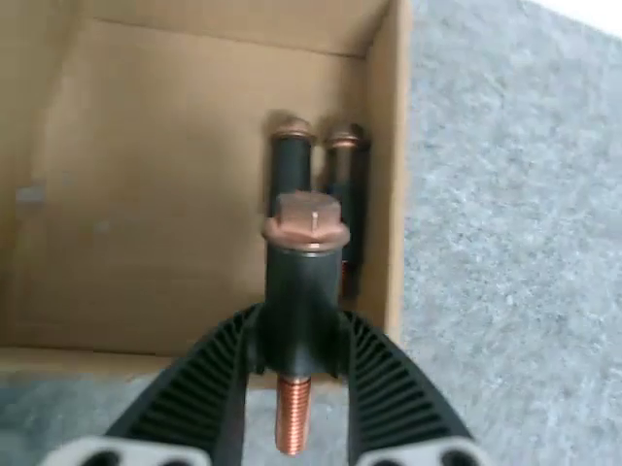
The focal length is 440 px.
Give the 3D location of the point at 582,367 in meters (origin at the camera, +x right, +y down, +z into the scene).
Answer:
(0.117, 0.060, 0.198)

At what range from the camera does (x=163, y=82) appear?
204mm

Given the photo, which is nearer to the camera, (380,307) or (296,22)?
(380,307)

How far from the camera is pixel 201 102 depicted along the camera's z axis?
204 mm

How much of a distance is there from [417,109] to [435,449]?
180mm

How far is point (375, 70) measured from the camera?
0.646 ft

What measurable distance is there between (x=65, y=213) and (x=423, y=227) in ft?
0.513

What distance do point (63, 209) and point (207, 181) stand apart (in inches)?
2.36

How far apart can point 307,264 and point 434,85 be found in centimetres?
16.2

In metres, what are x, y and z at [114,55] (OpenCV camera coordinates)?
(-0.097, -0.083, 0.204)

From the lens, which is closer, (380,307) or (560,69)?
(380,307)

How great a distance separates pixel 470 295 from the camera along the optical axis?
0.654 feet

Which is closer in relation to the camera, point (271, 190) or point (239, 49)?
point (271, 190)

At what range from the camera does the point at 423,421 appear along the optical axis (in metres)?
0.082

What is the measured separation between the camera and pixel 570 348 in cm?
19.9

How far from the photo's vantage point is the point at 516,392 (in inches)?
7.52

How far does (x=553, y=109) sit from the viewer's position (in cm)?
23.0

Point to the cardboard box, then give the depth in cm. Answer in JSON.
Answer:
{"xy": [126, 243], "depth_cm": 18.5}
